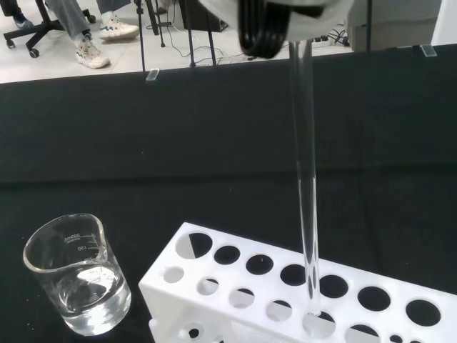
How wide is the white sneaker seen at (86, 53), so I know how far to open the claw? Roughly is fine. 5in
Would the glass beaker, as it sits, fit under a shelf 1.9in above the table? no
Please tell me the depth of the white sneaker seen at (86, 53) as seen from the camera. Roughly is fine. 109in
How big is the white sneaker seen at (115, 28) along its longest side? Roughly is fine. 11in
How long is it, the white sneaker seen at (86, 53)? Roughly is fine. 7in
